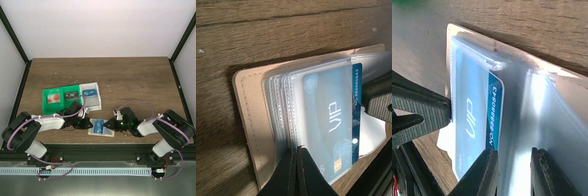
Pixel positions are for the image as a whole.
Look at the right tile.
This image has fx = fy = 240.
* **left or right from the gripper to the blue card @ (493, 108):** Left
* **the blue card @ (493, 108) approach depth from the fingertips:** 2.4cm
